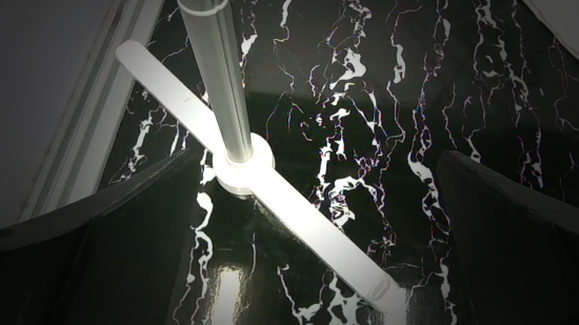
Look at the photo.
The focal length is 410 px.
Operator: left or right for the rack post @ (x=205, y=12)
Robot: left
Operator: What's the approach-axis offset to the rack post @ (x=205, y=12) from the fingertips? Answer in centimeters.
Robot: approx. 7.1 cm
